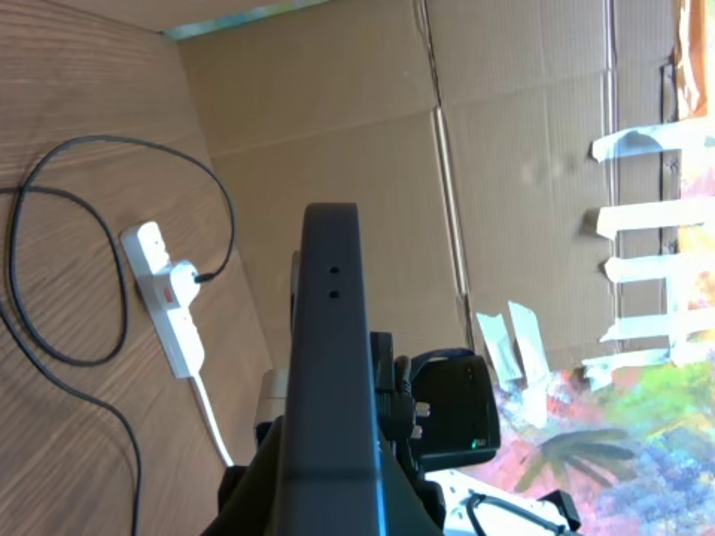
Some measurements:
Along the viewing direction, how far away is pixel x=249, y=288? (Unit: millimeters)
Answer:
1004 mm.
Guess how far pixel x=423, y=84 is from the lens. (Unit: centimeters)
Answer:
87.2 cm.
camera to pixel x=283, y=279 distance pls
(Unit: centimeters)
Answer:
99.9 cm.
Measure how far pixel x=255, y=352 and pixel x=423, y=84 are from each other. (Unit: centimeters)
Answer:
60.0 cm.
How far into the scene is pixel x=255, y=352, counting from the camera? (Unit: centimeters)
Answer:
96.2 cm.
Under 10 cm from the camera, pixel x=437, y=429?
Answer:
No.
